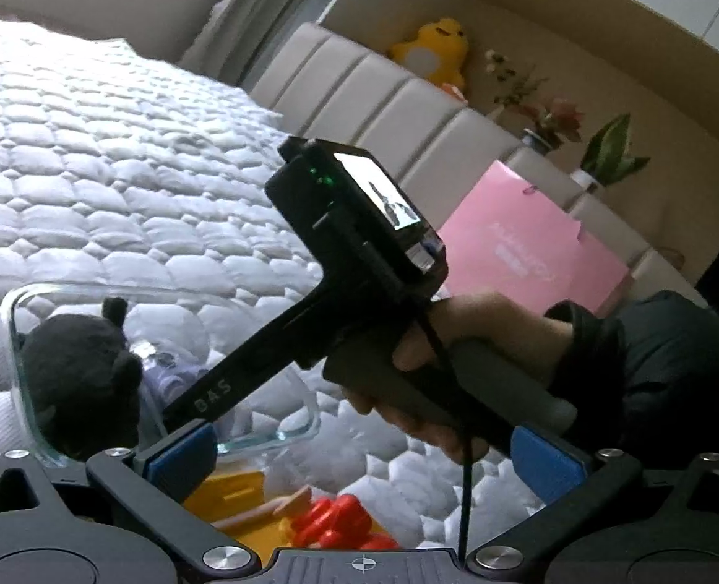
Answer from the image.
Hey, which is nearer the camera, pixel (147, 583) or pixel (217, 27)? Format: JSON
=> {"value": "pixel (147, 583)"}
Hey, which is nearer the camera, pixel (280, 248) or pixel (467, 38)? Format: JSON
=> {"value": "pixel (280, 248)"}
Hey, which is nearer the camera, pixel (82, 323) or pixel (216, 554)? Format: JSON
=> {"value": "pixel (216, 554)"}
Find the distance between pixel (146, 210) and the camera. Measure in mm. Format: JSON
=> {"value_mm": 483}
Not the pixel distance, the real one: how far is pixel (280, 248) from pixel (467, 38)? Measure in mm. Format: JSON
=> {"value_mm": 1485}
